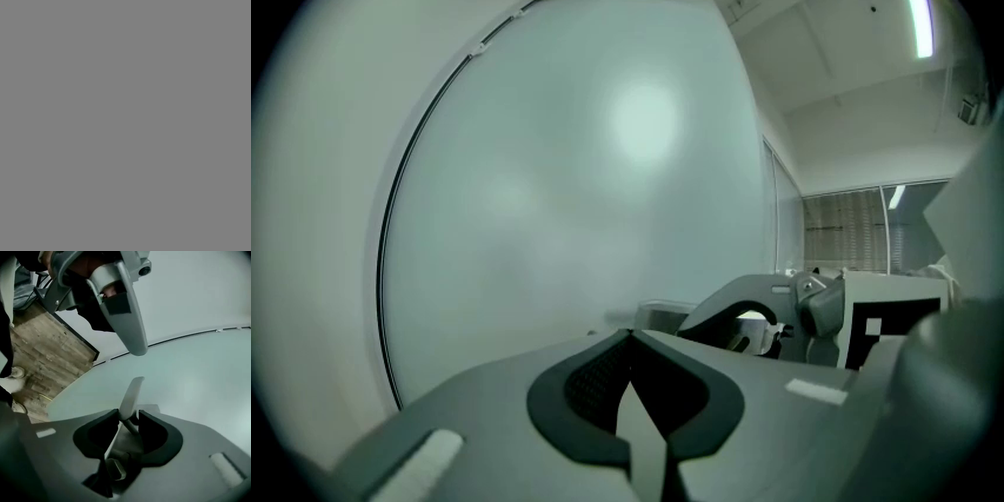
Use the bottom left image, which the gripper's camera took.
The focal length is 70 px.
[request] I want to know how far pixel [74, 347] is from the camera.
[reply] approximately 81.7 cm
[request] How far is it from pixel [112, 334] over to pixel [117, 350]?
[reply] approximately 22.9 cm
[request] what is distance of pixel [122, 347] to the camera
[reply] approximately 91.6 cm
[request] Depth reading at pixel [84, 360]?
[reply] approximately 95.4 cm
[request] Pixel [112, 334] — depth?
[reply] approximately 80.1 cm
